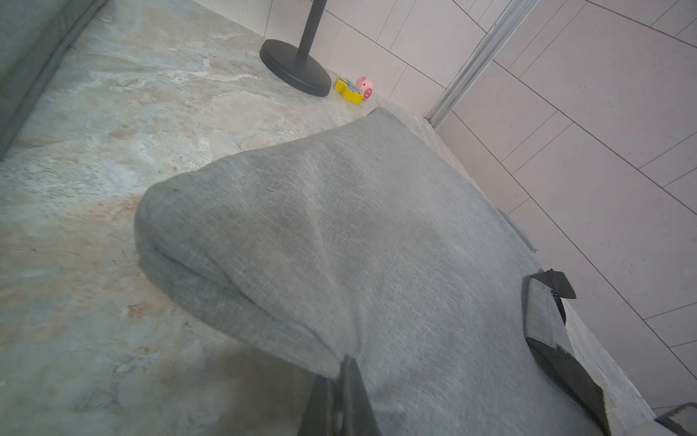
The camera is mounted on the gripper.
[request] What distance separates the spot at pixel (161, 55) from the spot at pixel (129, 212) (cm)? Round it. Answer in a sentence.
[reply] The spot at pixel (161, 55) and the spot at pixel (129, 212) sit about 19cm from each other.
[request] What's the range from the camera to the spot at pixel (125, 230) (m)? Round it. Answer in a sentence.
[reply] From where the picture was taken, the spot at pixel (125, 230) is about 0.13m away.
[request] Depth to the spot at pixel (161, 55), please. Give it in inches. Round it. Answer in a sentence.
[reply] The camera is separated from the spot at pixel (161, 55) by 9in.
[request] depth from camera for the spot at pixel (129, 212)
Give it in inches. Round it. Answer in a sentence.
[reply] The camera sees the spot at pixel (129, 212) at a depth of 5in.
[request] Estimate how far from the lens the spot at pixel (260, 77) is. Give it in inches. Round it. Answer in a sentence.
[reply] The z-distance from the camera to the spot at pixel (260, 77) is 12in.
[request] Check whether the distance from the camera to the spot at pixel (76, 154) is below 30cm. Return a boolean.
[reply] true
